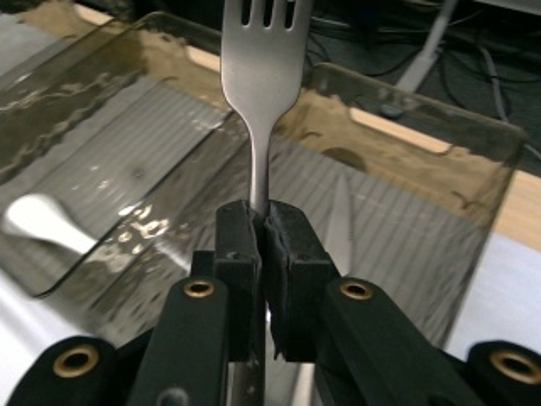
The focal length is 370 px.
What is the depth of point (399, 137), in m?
0.296
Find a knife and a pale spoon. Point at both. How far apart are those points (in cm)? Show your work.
Knife: pixel (340, 222), depth ≈ 29.3 cm
Pale spoon: pixel (43, 219), depth ≈ 30.0 cm
Offset across the image ≈ 24.1 cm
Depth offset = 30.0 - 29.3 = 0.7 cm
Straight-line distance = √(offset across the image² + depth offset²) = √(24.1² + 0.7²) = 24.1 cm
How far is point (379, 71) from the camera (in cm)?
149.1
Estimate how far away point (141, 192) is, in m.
0.327
